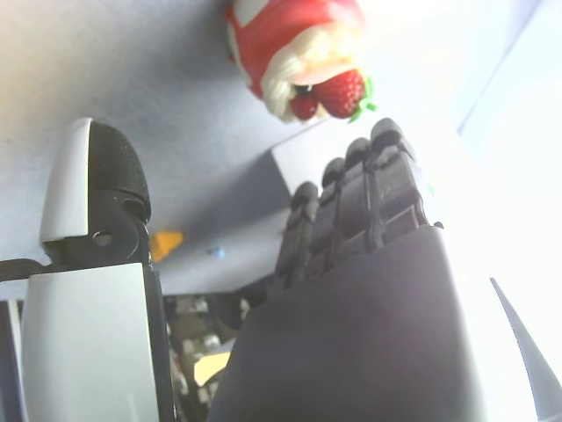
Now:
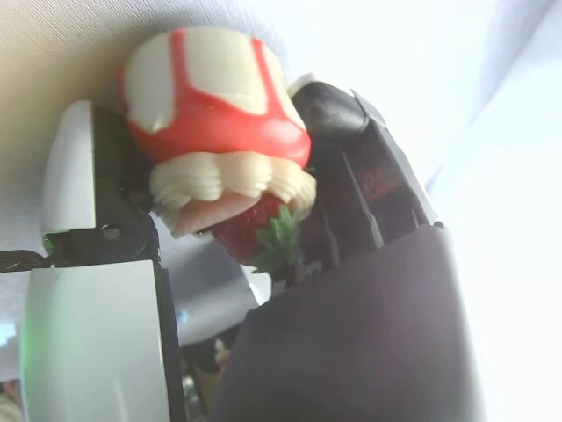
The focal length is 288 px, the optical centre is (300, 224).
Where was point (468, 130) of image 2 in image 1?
[503, 60]
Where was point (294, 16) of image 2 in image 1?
out of view
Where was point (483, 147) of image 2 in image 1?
[517, 76]
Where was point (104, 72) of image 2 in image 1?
out of view
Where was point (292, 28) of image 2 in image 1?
out of view
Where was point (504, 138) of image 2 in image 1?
[539, 63]
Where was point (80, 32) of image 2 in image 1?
out of view
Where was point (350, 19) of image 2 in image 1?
out of view
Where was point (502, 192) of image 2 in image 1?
[534, 123]
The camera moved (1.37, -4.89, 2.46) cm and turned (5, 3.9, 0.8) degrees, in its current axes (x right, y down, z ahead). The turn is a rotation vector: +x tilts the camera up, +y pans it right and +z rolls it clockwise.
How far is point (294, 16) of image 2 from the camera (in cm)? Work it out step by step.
Match in image 1: out of view, so can't triangulate
Depth by eye ≈ 10.4 cm
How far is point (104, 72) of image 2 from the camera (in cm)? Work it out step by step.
Match in image 1: out of view, so can't triangulate
Depth by eye ≈ 8.9 cm
